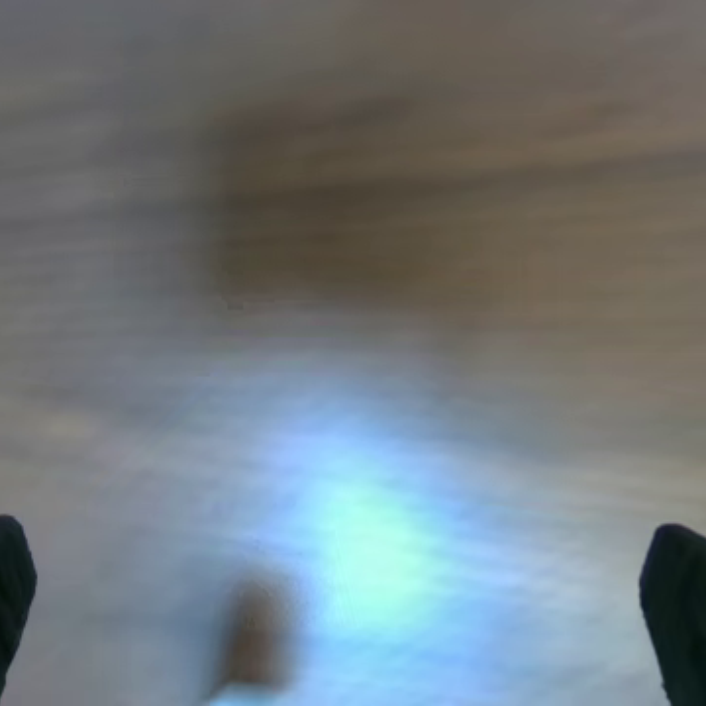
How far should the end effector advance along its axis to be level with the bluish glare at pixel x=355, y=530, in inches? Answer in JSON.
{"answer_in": 4.1}
